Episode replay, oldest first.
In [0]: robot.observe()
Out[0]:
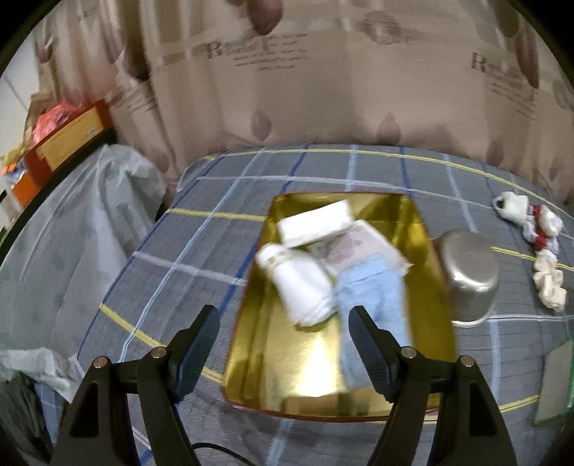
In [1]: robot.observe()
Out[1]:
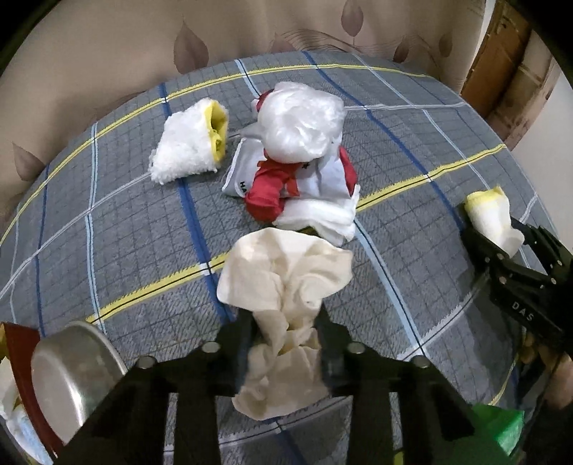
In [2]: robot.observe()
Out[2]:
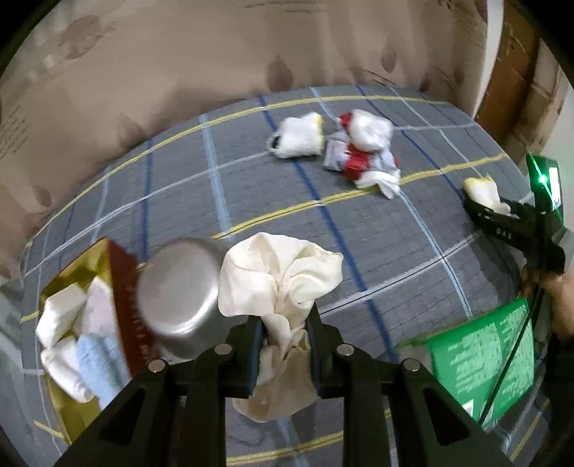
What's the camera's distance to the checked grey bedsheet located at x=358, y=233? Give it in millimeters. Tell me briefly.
212mm.
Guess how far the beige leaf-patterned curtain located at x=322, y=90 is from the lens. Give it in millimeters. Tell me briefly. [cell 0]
Looks like 346mm.
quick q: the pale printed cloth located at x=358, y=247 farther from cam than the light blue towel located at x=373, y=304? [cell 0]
Yes.
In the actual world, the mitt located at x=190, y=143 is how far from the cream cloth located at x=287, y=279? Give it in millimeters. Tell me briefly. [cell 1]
About 111mm apart.
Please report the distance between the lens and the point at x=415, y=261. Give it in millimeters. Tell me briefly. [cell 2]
Around 193mm.
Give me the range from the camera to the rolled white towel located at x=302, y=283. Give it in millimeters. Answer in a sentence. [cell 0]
The rolled white towel located at x=302, y=283 sits about 183mm away.
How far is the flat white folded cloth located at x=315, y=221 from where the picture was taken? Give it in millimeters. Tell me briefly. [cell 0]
Around 200mm.
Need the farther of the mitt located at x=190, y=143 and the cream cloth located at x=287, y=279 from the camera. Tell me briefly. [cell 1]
Farther: the mitt
